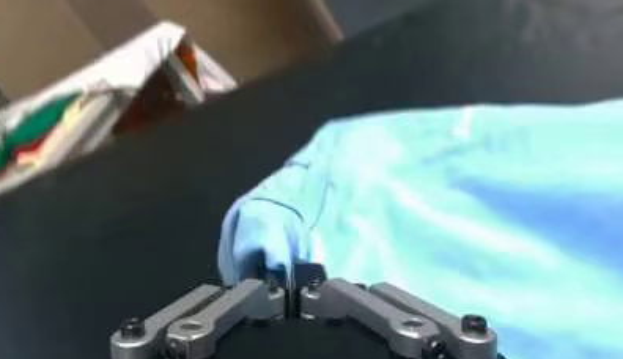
Prompt: How far does the camera sit from the point at (359, 137)? In mm, please. Reply in plain English.
Response: From the viewpoint of this photo, the point at (359, 137) is 346 millimetres away.

Prompt: Report the depth value at the point at (238, 189). In mm, please. Reply in plain English.
Response: The point at (238, 189) has a depth from the camera of 438 millimetres.

Prompt: Could you check if the shirt near (540, 243) is closer to the camera than 330 millimetres? (Y/N)
Response: Y

